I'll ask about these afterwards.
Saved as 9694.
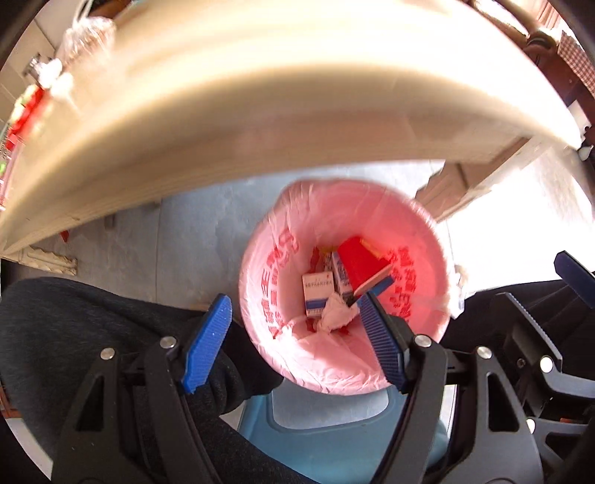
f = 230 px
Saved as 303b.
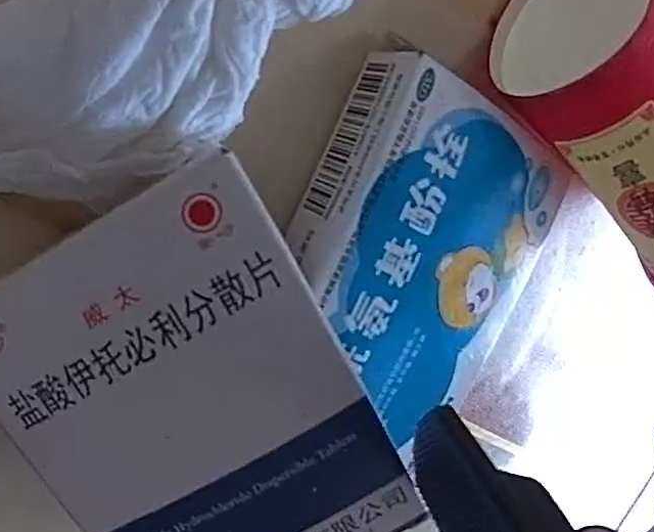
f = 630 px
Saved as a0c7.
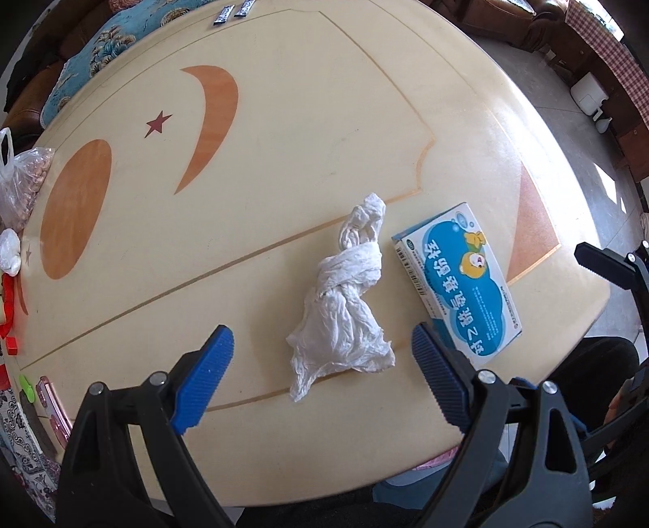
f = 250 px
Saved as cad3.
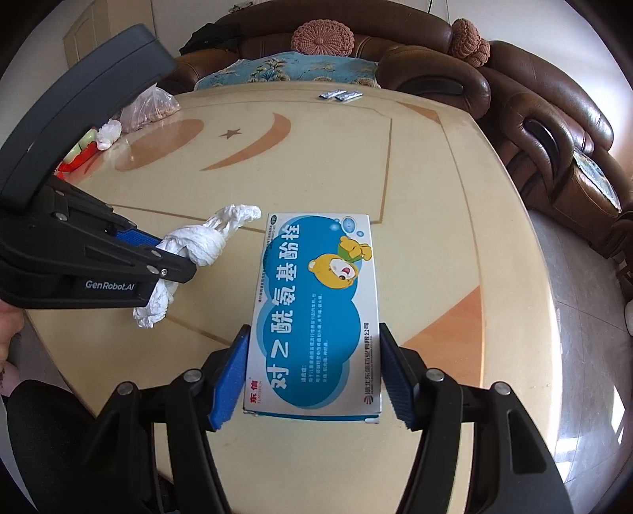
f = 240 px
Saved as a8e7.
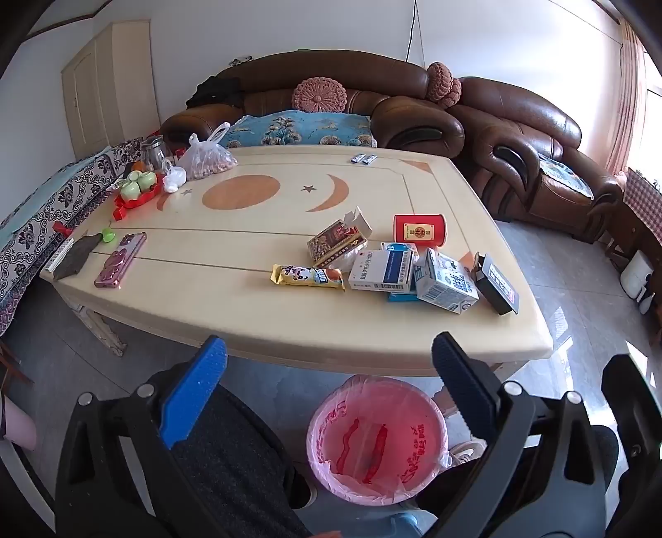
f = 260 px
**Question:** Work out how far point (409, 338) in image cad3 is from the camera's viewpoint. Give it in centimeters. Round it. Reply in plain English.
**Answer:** The camera depth at point (409, 338) in image cad3 is 15 centimetres.

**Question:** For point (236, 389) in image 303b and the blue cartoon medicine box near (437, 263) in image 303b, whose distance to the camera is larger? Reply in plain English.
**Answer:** Looking at point (236, 389) in image 303b and the blue cartoon medicine box near (437, 263) in image 303b, the one further back is the blue cartoon medicine box near (437, 263) in image 303b.

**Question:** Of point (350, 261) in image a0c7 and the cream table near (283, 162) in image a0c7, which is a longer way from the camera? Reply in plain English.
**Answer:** Of point (350, 261) in image a0c7 and the cream table near (283, 162) in image a0c7, the more remote from the camera is the cream table near (283, 162) in image a0c7.

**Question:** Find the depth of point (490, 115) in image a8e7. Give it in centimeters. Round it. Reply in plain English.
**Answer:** Point (490, 115) in image a8e7 has a depth from the camera of 128 centimetres.

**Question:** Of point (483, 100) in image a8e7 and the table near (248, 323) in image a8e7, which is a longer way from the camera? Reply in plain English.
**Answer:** Of the two, point (483, 100) in image a8e7 and the table near (248, 323) in image a8e7, the farther is point (483, 100) in image a8e7.

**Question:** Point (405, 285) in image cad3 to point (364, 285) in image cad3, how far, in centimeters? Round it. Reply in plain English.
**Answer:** Measured in 3D, the distance from point (405, 285) in image cad3 to point (364, 285) in image cad3 is 8 centimetres.

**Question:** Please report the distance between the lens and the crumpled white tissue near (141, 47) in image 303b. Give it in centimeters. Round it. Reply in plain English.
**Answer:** The image puts the crumpled white tissue near (141, 47) in image 303b at a depth of 9 centimetres.

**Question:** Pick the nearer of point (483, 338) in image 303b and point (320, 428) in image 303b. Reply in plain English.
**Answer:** Of point (483, 338) in image 303b and point (320, 428) in image 303b, the lower depth value goes to point (320, 428) in image 303b.

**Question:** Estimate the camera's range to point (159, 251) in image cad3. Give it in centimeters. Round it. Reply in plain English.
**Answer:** The estimated depth of point (159, 251) in image cad3 from the camera is 12 centimetres.

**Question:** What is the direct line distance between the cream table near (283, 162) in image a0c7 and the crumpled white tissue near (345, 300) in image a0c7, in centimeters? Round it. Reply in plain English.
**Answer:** Between the cream table near (283, 162) in image a0c7 and the crumpled white tissue near (345, 300) in image a0c7, the distance is 12 centimetres.

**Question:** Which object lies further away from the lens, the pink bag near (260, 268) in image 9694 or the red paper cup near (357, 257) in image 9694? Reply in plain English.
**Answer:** Between the pink bag near (260, 268) in image 9694 and the red paper cup near (357, 257) in image 9694, the object deeper in the scene is the red paper cup.

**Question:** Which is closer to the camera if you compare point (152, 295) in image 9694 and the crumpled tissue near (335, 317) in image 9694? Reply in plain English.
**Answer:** Point (152, 295) in image 9694 and the crumpled tissue near (335, 317) in image 9694 differ in depth, and the closer of them is the crumpled tissue near (335, 317) in image 9694.

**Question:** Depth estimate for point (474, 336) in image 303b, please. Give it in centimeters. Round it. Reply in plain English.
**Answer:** Seen from the camera, point (474, 336) in image 303b lies at a depth of 15 centimetres.

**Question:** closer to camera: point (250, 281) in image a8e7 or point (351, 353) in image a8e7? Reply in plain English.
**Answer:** Looking at point (250, 281) in image a8e7 and point (351, 353) in image a8e7, the camera sits closer to point (351, 353) in image a8e7.

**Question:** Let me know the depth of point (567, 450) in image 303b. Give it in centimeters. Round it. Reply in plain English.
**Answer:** The z-distance from the camera to point (567, 450) in image 303b is 24 centimetres.

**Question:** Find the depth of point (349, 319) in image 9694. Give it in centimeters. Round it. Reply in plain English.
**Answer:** From the lens, point (349, 319) in image 9694 is about 39 centimetres away.

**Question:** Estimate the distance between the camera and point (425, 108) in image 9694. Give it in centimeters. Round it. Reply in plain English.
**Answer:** The estimated depth of point (425, 108) in image 9694 from the camera is 9 centimetres.

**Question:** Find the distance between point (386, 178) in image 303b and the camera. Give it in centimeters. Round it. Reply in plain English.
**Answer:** The z-distance from the camera to point (386, 178) in image 303b is 13 centimetres.

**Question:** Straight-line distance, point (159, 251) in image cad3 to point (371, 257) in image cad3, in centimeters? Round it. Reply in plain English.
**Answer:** The distance from point (159, 251) in image cad3 to point (371, 257) in image cad3 is 12 centimetres.

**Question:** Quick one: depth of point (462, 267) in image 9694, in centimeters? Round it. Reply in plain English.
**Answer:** The distance from the camera to point (462, 267) in image 9694 comes out to 43 centimetres.

